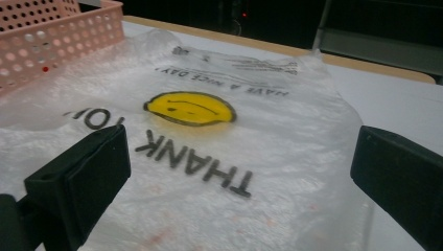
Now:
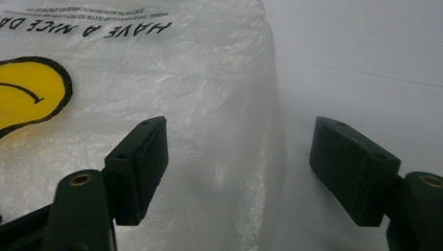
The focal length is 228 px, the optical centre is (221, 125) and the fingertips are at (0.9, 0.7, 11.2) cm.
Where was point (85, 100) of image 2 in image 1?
[246, 118]
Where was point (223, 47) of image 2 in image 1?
[323, 107]
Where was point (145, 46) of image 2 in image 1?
[275, 100]
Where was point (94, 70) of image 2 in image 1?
[245, 105]
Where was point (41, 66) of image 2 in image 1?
[209, 98]
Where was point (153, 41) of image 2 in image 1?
[279, 98]
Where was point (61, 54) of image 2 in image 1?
[220, 94]
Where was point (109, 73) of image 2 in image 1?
[256, 108]
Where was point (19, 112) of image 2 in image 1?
[209, 117]
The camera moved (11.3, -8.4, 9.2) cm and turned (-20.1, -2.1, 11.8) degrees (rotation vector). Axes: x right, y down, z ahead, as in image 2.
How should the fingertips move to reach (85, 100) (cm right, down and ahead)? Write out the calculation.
Same point in image 1: (246, 118)
Lens distortion: small
Without the rotation = (246, 118) rotated by (20.1, 2.1, -11.8) degrees = (246, 27)
Parallax in x = 246 - 85 = 161 px
Pixels from centre = 246 - 221 = 25 px
Depth = (focal length · move right - pixels from centre · move ahead) / parallax = (228 · 11.3 - 25 · 9.2) / 161 = (2576.4 - 230) / 161 = 2346.4 / 161 = 14.6 cm
Right of the camera = (x - centre x) · depth / focal length = (85 - 221) · 14.6 / 228 = -8.7 cm
Down from the camera = (y - centre y) · depth / focal length = (100 - 125) · 14.6 / 228 = -1.6 cm
From the fingertips = (right, down, depth) - fingertips = (-8.7, -1.6, 14.6) - (0.9, 0.7, 11.2) = (-9.6, -2.3, 3.4) cm
Would the fingertips close on that exact spot? no
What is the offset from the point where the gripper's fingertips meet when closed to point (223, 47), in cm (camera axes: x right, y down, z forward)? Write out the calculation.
Same point in image 1: (323, 107)
Lens distortion: small
Without the rotation = (323, 107) rotated by (20.1, 2.1, -11.8) degrees = (330, -6)
Parallax in x = 330 - 223 = 107 px
Pixels from centre = 330 - 221 = 109 px
Depth = (focal length · move right - pixels from centre · move ahead) / parallax = (228 · 11.3 - 109 · 9.2) / 107 = (2576.4 - 1002.8) / 107 = 1573.6 / 107 = 14.7 cm
Right of the camera = (x - centre x) · depth / focal length = (223 - 221) · 14.7 / 228 = 0.1 cm
Down from the camera = (y - centre y) · depth / focal length = (47 - 125) · 14.7 / 228 = -5.0 cm
From the fingertips = (right, down, depth) - fingertips = (0.1, -5.0, 14.7) - (0.9, 0.7, 11.2) = (-0.8, -5.7, 3.5) cm
Would the fingertips close on that exact spot? no
